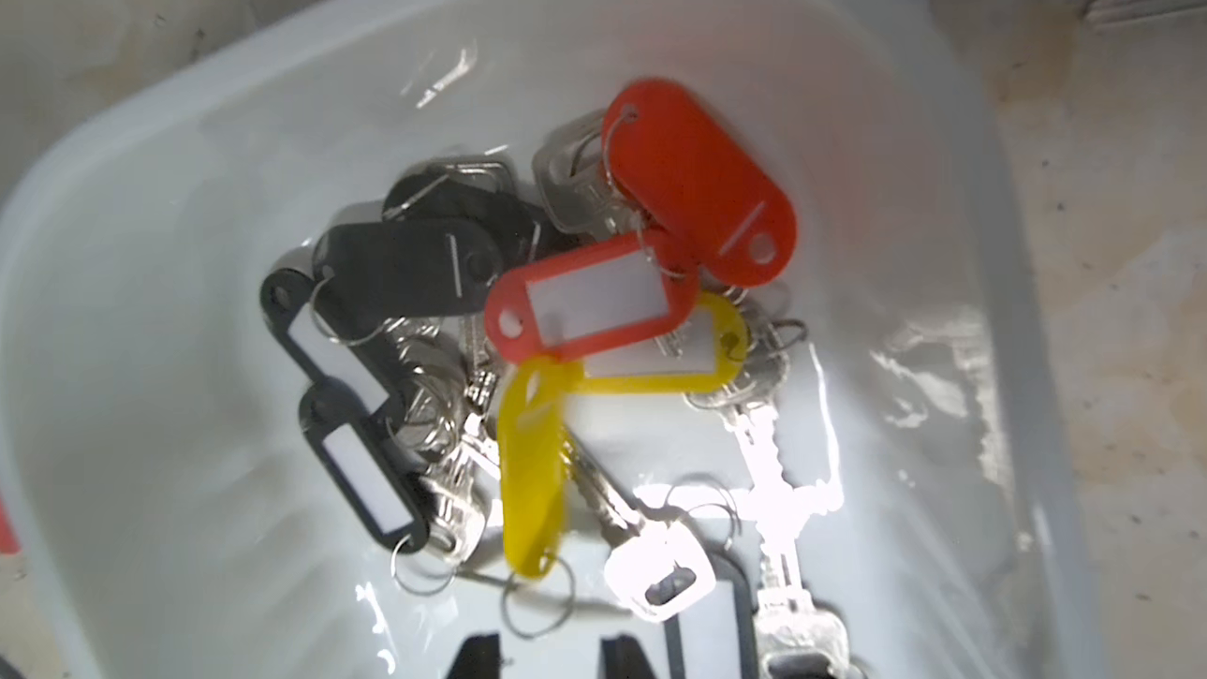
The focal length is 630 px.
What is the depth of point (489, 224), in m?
0.140
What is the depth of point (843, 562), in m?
0.150
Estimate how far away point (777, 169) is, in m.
0.136
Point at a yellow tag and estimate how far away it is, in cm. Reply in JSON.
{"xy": [531, 418], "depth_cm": 13.4}
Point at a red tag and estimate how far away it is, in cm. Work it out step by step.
Pixel: (681, 169)
Edge pixels: (615, 99), (779, 273)
Span in pixels = sqrt((779 - 615)^2 + (273 - 99)^2) = 239 px
Real span ≈ 4.9 cm
Depth = focal length * real span / span in pixels = 630 * 4.9 / 239 = 12.9 cm
